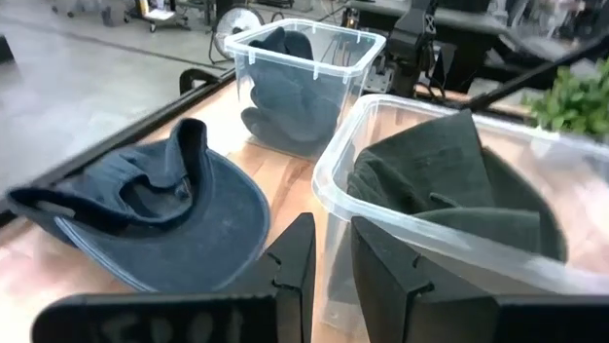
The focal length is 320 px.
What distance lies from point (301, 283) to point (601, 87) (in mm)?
742

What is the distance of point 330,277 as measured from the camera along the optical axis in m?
0.238

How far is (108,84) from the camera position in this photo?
2.413 meters

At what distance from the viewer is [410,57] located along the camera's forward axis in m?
0.610

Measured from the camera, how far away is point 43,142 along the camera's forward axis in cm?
175.7

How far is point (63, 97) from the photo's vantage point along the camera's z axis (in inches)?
85.69

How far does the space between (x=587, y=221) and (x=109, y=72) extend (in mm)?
3066

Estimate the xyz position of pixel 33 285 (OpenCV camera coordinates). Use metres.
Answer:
(-0.237, 0.100, 0.275)

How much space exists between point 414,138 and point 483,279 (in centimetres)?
15.2

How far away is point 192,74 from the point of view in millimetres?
637

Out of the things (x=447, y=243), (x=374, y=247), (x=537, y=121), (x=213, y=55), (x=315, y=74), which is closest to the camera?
(x=374, y=247)

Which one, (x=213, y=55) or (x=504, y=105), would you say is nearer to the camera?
(x=504, y=105)

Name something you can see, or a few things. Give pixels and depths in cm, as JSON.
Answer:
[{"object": "cap", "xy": [161, 224], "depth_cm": 32.7}]

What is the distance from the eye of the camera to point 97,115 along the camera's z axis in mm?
2040

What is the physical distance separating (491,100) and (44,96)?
8.706 feet

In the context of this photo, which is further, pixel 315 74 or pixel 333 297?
pixel 315 74

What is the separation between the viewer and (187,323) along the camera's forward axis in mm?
36

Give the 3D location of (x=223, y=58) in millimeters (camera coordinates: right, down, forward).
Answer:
(-802, -1109, 3121)
